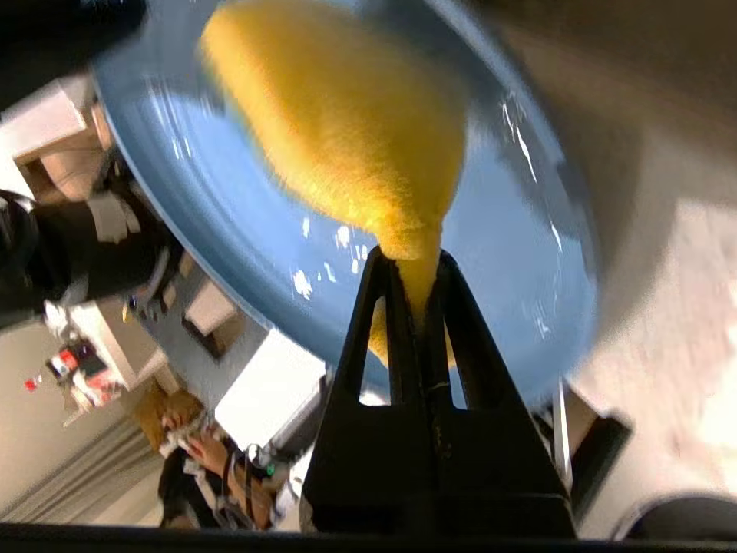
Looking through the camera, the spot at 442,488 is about 72 mm away.
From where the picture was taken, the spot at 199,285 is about 409 mm away.
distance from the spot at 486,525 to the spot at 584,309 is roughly 89 mm
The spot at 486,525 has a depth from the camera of 67 mm.
